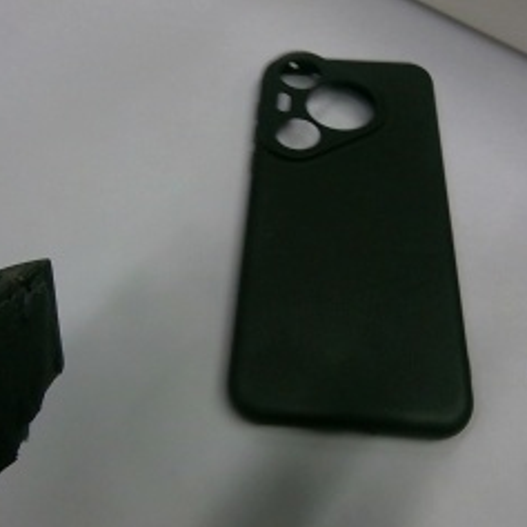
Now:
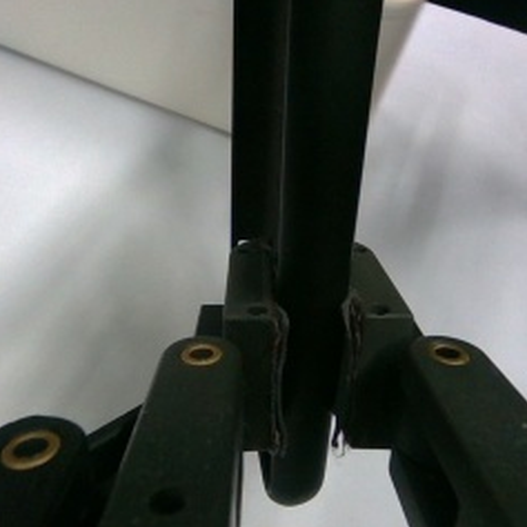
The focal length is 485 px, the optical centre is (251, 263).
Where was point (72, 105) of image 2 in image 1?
[384, 20]
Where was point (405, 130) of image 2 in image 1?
out of view
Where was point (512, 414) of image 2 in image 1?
on the gripper
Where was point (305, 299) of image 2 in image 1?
moved
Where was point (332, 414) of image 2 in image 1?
on the gripper
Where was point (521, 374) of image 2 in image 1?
out of view
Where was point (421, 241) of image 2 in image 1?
out of view
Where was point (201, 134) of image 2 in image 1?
out of view
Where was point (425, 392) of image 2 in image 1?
on the gripper
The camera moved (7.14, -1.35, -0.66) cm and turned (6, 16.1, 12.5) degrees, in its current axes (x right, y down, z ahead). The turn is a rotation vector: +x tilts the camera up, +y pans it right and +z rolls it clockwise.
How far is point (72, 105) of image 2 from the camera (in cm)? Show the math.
Match in image 1: (384, 20)
Lens distortion: small
Corrected for the turn = (384, 20) rotated by (-6, -16.1, -12.5) degrees = (196, 78)
Parallax in x = 196 - 72 = 124 px
Pixels from centre = 196 - 251 = -55 px
Depth = (focal length * move right - pixels from centre * move ahead) / parallax = (485 * 7.14 - (-55) * (-0.66)) / 124 = (3462.9 - 36.3) / 124 = 3426.6 / 124 = 27.6 cm
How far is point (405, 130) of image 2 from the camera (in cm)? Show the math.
Match in image 1: out of view, so can't triangulate
Depth ≈ 29.0 cm
